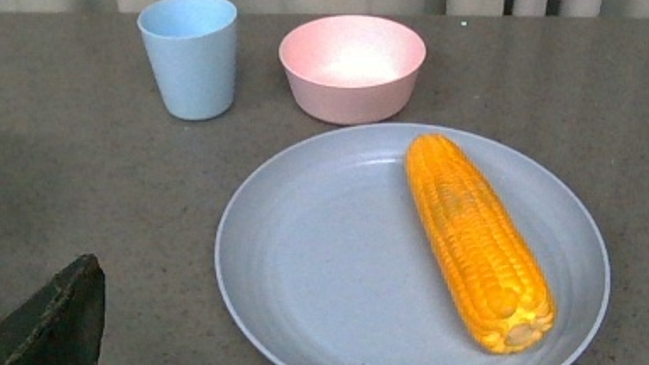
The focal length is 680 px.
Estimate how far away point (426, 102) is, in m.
0.570
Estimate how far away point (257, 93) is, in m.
0.587
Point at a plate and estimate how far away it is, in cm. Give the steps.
Position in the image: (330, 279)
Opposite edges: (217, 269), (609, 269)
Apparent span = 609 - 217 = 392 px
Real span ≈ 22.0 cm
Distance = focal length × real span / apparent span = 680 × 22.0 / 392 = 38.2 cm
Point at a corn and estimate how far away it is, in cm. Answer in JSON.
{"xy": [502, 298], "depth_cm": 33.2}
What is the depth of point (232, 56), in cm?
53.7
